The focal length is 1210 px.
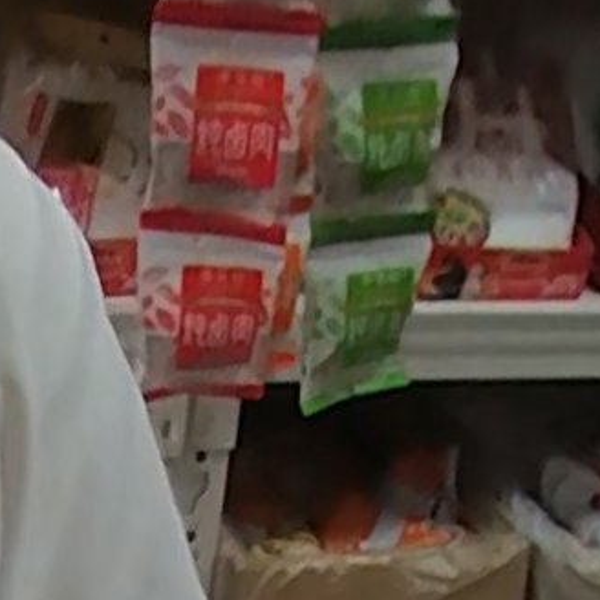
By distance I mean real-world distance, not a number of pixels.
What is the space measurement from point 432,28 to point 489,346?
0.388 m

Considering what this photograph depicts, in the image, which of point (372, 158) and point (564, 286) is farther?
point (564, 286)

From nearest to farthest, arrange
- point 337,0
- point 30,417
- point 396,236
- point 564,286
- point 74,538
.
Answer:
1. point 30,417
2. point 74,538
3. point 337,0
4. point 396,236
5. point 564,286

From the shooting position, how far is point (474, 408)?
1253mm

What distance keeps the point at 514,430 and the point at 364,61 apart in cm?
65.8

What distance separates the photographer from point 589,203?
0.990 m

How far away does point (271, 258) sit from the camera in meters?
0.731

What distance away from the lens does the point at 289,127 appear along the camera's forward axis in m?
0.693

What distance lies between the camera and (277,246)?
0.729m

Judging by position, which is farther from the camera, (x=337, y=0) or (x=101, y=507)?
(x=337, y=0)

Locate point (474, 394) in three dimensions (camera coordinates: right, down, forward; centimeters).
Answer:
(17.8, 9.7, 124.2)

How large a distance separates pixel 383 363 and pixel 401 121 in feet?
0.603

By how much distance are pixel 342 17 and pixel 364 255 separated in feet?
0.530

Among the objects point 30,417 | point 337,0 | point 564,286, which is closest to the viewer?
point 30,417

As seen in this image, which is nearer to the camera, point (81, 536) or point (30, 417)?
point (30, 417)

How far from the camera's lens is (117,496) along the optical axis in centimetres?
22.6

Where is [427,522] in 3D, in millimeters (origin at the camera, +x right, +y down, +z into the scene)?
(115, 201, 1091)

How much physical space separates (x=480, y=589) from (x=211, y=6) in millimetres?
569

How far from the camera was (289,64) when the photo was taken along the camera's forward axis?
684 mm

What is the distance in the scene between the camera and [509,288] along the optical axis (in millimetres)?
983

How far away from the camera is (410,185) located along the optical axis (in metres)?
0.743

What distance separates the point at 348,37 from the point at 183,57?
93mm

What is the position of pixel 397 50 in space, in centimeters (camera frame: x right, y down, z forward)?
(5.6, -14.4, 71.0)
